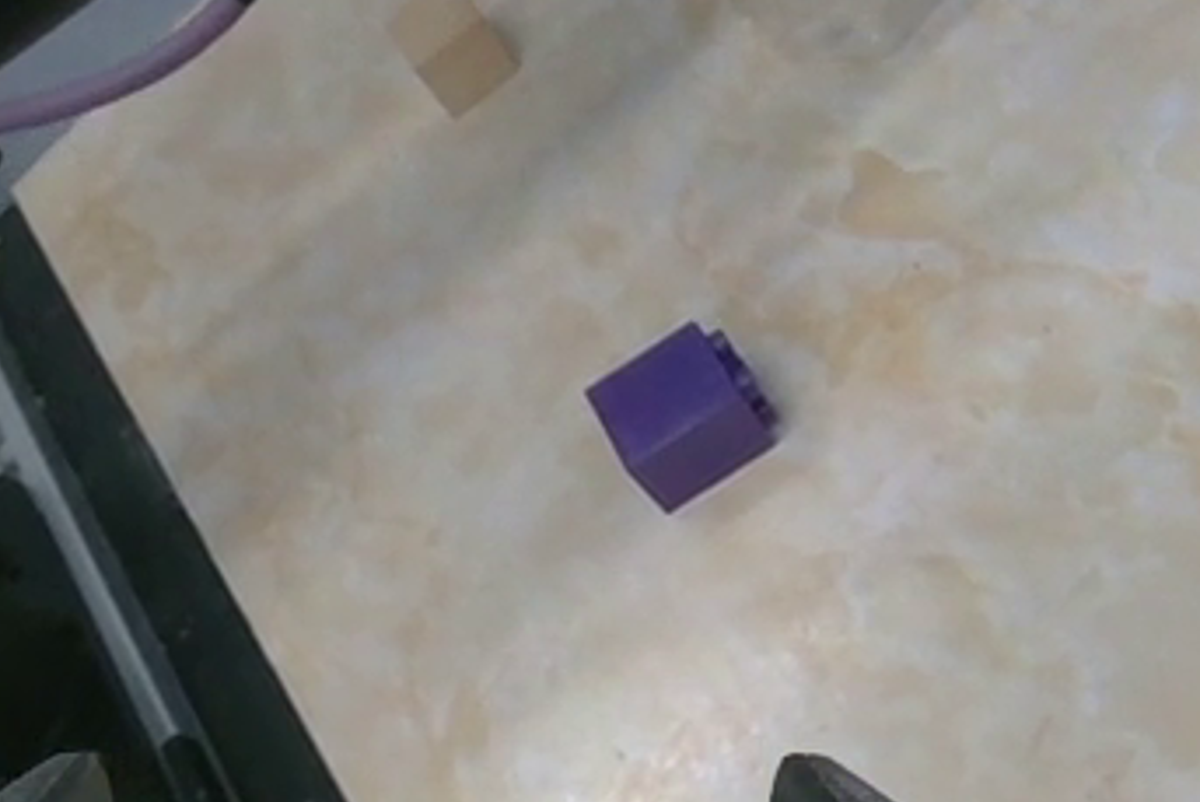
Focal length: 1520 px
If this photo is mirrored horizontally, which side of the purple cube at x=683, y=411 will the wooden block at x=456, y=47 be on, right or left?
right

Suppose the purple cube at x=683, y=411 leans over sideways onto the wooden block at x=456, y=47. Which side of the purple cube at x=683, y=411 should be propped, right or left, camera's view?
left

